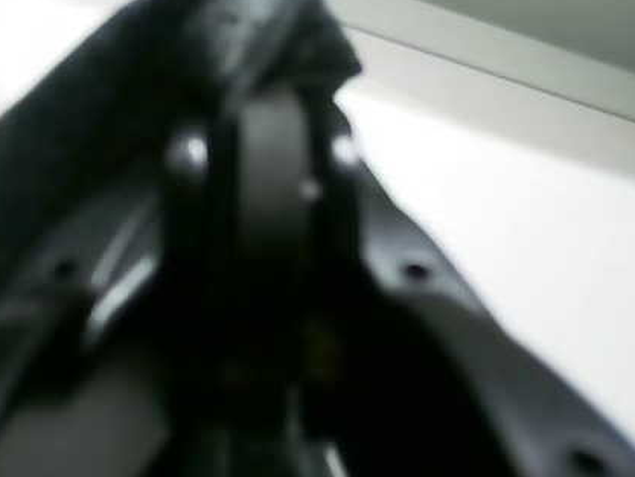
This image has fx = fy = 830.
The z-distance from the camera to the spot at pixel x=477, y=38 is 60.7 centimetres.
The spot at pixel x=570, y=275 and the spot at pixel x=459, y=58 differ in depth, and the closer of them is the spot at pixel x=570, y=275.
The camera sees the spot at pixel x=574, y=26 at a depth of 61.9 centimetres.
